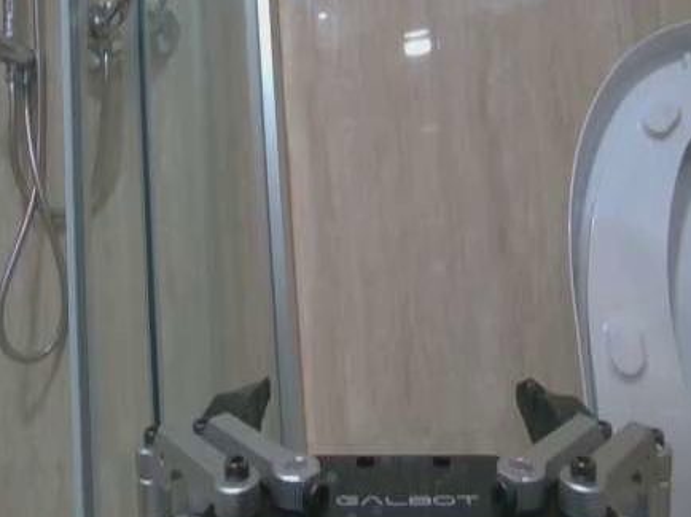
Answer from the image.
Distance from camera: which is greater, point 333,412 or point 144,167?
Point 333,412.
From this vantage point, how far off is point 370,409?
34.9 inches.
If you stretched a string from point 333,412 straight to point 144,167, how long would it be?
19.3 inches.
Is point 679,236 more than 50 inches from where the picture was taken? (Y/N)
N.
Looking at this photo, what's the depth of point 343,404?
35.2 inches.
Please verify whether the lens is less than 20 inches from point 311,7. (Y/N)
N.
please estimate depth for point 191,161
25.2 inches.
What's the length of the vector from point 191,161 to point 311,7?
15.1 inches.
